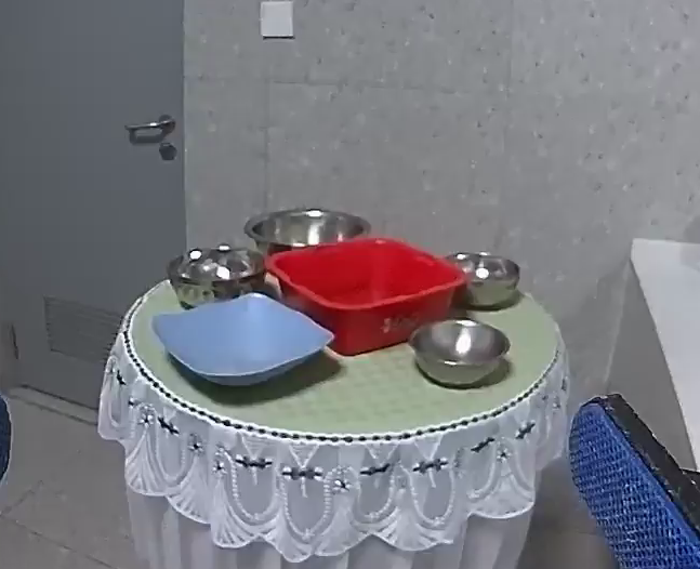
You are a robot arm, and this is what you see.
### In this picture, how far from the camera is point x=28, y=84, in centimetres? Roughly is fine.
208 centimetres.

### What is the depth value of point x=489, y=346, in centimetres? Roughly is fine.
79 centimetres.

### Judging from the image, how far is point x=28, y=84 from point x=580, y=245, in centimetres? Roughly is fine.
183 centimetres.

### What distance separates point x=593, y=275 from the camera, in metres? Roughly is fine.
1.54 metres.

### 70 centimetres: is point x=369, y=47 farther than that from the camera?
Yes.

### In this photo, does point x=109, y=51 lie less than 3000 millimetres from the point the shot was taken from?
Yes.

